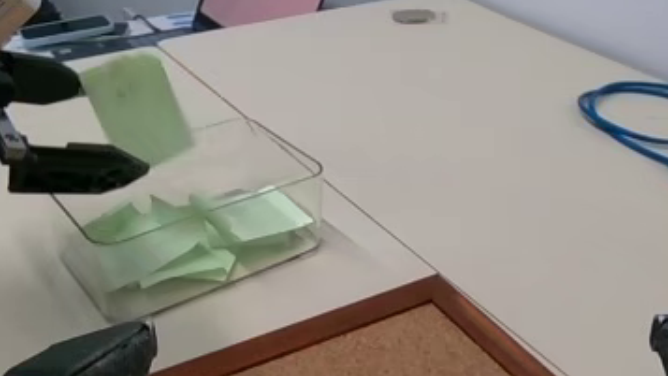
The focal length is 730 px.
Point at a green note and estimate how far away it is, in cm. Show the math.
Location: (130, 90)
Endpoints: (115, 58), (162, 162)
Span in the image = √((162 − 115)² + (162 − 58)²) = 114 px
Physical span ≈ 7.1 cm
Distance from the camera = focal length × physical span / span in the image = 730 × 7.1 / 114 = 45.5 cm
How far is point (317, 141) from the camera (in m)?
0.602
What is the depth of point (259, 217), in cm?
47.3
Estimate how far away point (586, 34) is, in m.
0.828
